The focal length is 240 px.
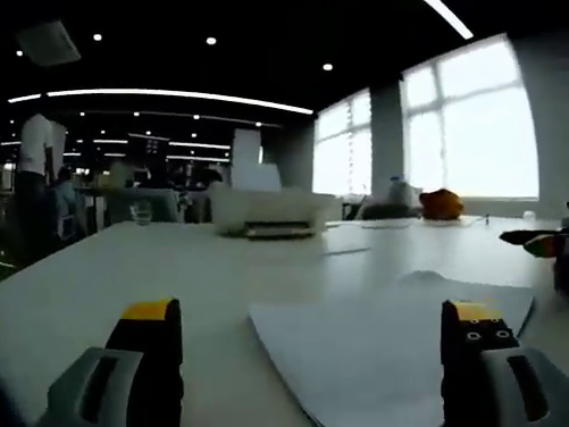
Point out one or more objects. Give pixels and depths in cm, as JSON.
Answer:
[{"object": "white table", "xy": [126, 273], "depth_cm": 32.0}, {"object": "printer", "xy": [269, 212], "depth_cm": 81.8}]

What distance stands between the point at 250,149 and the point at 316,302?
5.827 meters

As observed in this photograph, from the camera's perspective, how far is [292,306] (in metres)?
0.276

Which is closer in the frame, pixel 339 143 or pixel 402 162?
pixel 402 162

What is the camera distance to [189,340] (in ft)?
0.605

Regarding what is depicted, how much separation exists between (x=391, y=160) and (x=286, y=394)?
10.827ft

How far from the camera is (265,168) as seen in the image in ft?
3.599

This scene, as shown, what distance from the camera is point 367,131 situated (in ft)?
11.248

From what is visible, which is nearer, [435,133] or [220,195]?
[220,195]

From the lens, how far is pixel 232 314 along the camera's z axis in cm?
24.8

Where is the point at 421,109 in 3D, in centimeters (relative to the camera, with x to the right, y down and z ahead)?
(171.1, -128.4, 243.5)

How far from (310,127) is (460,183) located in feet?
11.921

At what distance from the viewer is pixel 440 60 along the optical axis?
202.4cm

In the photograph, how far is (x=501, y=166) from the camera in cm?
155.3

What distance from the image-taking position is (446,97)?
2044 mm

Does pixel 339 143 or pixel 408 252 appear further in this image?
pixel 339 143

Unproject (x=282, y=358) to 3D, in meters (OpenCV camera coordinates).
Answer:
(-0.004, 0.119, 0.171)

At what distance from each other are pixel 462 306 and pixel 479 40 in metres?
3.052
